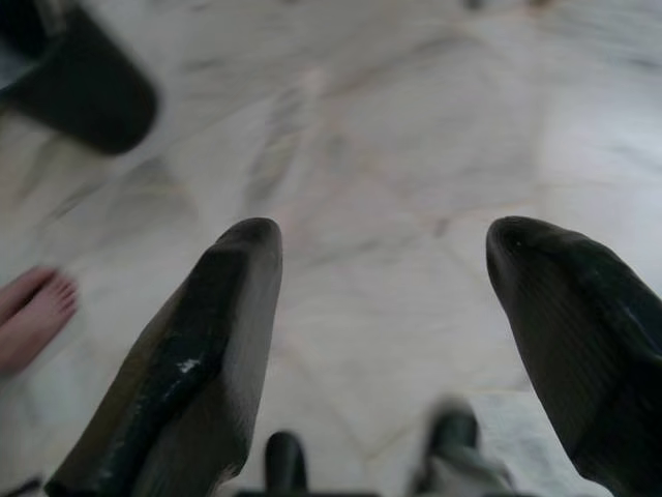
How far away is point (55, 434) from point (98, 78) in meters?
0.699

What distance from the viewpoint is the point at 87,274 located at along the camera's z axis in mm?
888

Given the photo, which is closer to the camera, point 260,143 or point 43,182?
point 260,143

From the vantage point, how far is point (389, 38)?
0.814 metres

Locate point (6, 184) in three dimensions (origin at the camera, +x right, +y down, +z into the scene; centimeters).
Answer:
(-80.0, -14.8, 102.6)

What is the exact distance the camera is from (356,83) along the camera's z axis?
80.4 centimetres

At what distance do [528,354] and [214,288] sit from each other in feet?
0.206

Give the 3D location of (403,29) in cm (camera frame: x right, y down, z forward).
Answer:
(14.1, -42.1, 81.6)

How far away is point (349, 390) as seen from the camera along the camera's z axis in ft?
2.030

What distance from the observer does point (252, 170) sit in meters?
0.818

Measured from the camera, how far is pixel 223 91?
0.865m

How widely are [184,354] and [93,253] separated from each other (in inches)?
38.46

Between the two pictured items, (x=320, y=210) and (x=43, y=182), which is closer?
(x=320, y=210)

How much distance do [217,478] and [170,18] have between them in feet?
3.629

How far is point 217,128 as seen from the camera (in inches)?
33.60

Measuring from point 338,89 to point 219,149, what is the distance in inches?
10.42

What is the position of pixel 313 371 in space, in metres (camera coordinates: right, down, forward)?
(-0.028, 0.193, 0.644)

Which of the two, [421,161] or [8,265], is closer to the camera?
[421,161]

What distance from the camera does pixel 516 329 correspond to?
88 millimetres

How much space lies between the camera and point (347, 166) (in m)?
0.783

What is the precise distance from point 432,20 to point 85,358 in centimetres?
97.0
